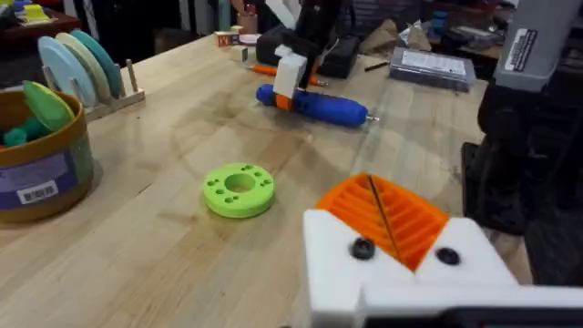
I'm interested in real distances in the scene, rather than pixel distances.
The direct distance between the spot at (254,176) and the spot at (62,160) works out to 20.8 centimetres.
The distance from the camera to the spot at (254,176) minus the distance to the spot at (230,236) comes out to 5.8 centimetres.
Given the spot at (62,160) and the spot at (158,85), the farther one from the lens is the spot at (158,85).
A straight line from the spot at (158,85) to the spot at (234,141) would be 26.5 centimetres long.
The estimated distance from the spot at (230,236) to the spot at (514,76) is 35.5 centimetres.
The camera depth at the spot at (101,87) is 53.1 centimetres.
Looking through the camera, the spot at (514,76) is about 35.8 centimetres away.
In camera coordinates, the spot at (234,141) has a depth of 52.3 centimetres.
